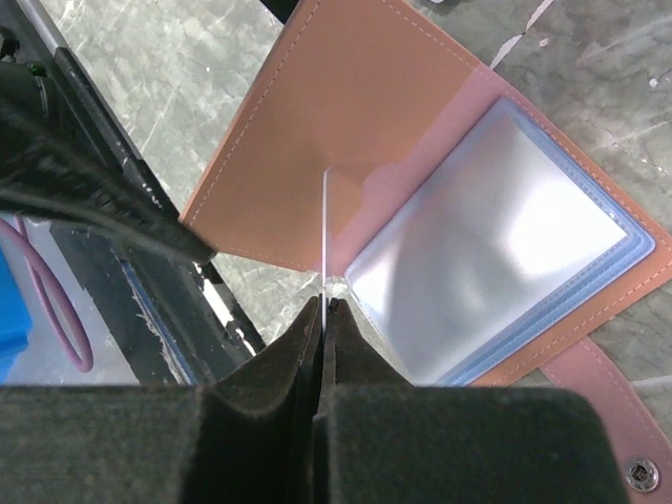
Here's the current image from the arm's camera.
Input: Work out how far the spot at x=133, y=132 is from the camera's viewpoint. Report lengths in m. Number only.
Output: 0.300
Input: What's the distance to the spot at x=14, y=266 from the camera position, in m? Number only.
Output: 0.444
Input: Is the spot at x=630, y=447 out past 0.3 m from the camera? (yes/no)
Output: No.
Input: Is the spot at x=478, y=64 nearer than 0.3 m to the camera or not? (yes/no)
Output: Yes.
Input: the depth at the spot at x=137, y=141, in m? Number only.
Output: 0.299
Input: Identify whichever of the spot at x=414, y=200 and the spot at x=237, y=131 lies farther from the camera.
Output: spot at x=414, y=200
